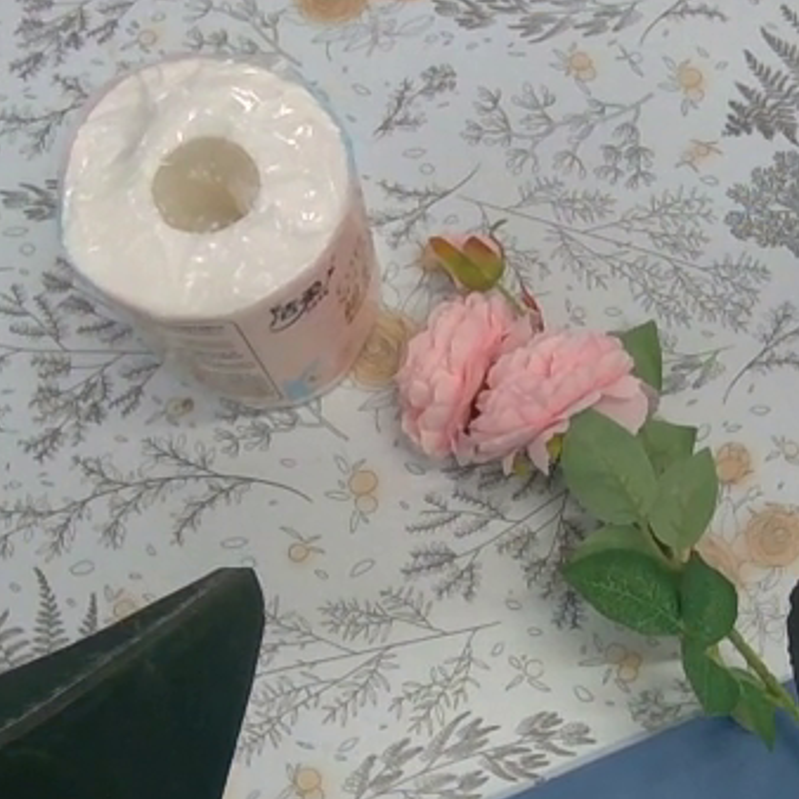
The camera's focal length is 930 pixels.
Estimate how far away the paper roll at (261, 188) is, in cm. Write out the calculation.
Actual span ≈ 10.6 cm
Endpoints: (140, 328), (328, 112)
Apparent span = √((328 − 140)² + (328 − 112)²) = 286 px
Distance = focal length × actual span / apparent span = 930 × 10.6 / 286 = 34.5 cm
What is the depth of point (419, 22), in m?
0.48
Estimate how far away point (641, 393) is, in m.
0.38
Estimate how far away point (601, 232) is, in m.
0.46
